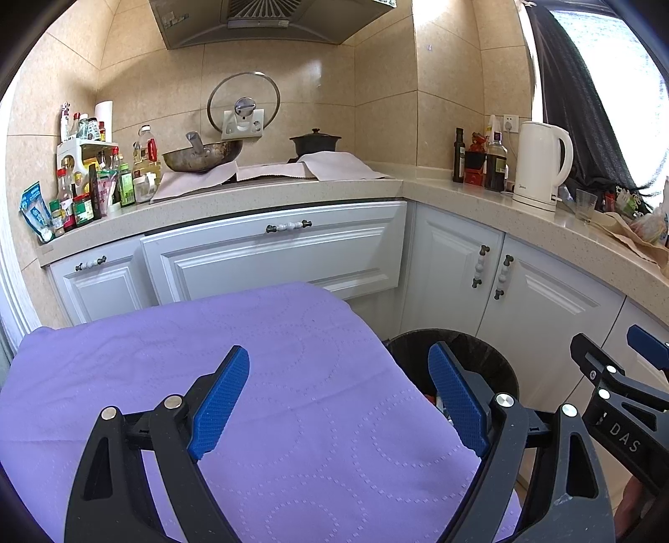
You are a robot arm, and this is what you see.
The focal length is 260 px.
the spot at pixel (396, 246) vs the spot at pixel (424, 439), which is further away The spot at pixel (396, 246)
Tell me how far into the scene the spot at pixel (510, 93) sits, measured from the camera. 71.3 centimetres
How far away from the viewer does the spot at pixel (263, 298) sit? 45.0 centimetres
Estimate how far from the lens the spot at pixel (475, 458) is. 17.9 centimetres
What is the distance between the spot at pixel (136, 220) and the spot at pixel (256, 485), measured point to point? 63.4 centimetres
